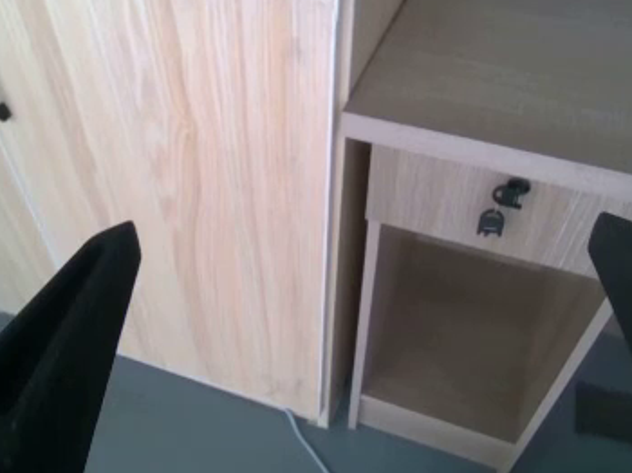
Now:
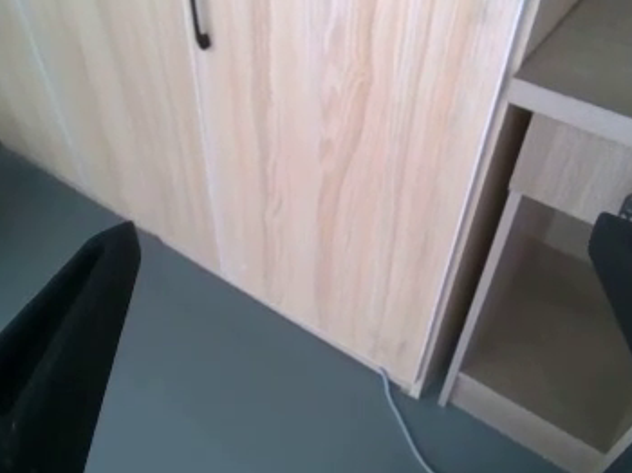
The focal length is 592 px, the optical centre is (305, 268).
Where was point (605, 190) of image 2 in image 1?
[460, 210]
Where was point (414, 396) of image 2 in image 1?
[323, 426]
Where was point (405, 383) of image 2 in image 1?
[310, 416]
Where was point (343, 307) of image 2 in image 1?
[229, 357]
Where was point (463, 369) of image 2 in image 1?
[364, 391]
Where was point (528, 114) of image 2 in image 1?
[367, 146]
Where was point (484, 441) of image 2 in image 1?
[400, 455]
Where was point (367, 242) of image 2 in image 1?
[236, 292]
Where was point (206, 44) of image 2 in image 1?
[5, 114]
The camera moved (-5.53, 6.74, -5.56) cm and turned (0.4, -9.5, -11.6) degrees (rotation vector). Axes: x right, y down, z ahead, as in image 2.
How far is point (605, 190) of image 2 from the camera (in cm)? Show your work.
In image 1: (460, 210)
Lens distortion: small
Without the rotation = (460, 210) rotated by (-0.4, 9.5, 11.6) degrees = (579, 255)
Shift in y = 255 − 190 = 65 px
Pixels from centre = 255 − 268 = -13 px
Depth = (focal length × move down − pixels from centre × move ahead) / shift = (592 × 6.74 − (-13) × (-5.56)) / 65 = (3990.08 − 72.28) / 65 = 3917.8 / 65 = 60.3 cm
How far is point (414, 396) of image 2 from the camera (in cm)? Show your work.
In image 1: (323, 426)
Lens distortion: small
Without the rotation = (323, 426) rotated by (-0.4, 9.5, 11.6) degrees = (389, 443)
Shift in y = 443 − 396 = 47 px
Pixels from centre = 443 − 268 = 175 px
Depth = (focal length × move down − pixels from centre × move ahead) / shift = (592 × 6.74 − 175 × (-5.56)) / 47 = (3990.08 − (-973)) / 47 = 4963.08 / 47 = 105.6 cm
